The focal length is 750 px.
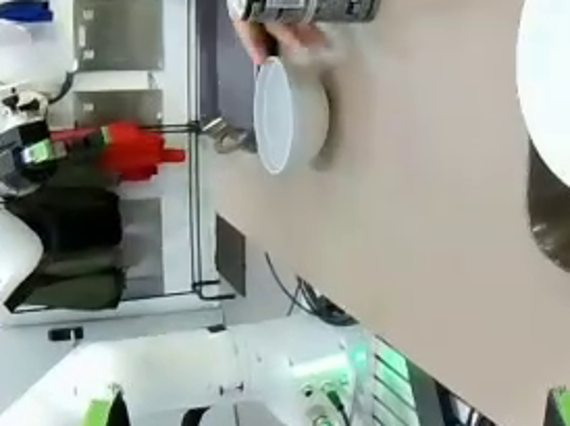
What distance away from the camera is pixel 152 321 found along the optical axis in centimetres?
452.8

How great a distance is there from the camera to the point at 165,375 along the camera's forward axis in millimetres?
963

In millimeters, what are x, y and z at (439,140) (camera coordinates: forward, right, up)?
(518, 108, 51)

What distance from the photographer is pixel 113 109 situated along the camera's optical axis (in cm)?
420.7

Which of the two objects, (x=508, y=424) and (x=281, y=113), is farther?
(x=281, y=113)

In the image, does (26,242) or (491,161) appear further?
(26,242)

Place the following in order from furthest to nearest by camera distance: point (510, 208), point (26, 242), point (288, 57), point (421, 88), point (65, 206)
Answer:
point (65, 206), point (26, 242), point (288, 57), point (421, 88), point (510, 208)

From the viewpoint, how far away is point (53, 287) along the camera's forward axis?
4.071 meters

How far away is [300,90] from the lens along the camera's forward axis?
0.664 meters

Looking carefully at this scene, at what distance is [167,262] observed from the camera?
14.817 feet

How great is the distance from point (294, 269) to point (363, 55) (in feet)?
0.946

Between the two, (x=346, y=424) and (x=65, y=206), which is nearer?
(x=346, y=424)

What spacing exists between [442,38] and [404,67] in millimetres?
59

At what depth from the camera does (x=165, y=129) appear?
4.287 m

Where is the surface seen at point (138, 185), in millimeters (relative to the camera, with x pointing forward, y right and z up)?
(4368, -861, 156)

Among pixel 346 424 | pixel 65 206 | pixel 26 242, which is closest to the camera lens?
pixel 346 424

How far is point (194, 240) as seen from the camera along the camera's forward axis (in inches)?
179.04

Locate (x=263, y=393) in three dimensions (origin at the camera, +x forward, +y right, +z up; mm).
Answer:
(1017, -31, -249)

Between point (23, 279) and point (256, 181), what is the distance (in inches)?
16.96

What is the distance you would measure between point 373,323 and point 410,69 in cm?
22.4

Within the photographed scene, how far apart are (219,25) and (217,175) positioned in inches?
8.82

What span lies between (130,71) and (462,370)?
3.914 meters

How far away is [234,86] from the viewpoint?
0.998m
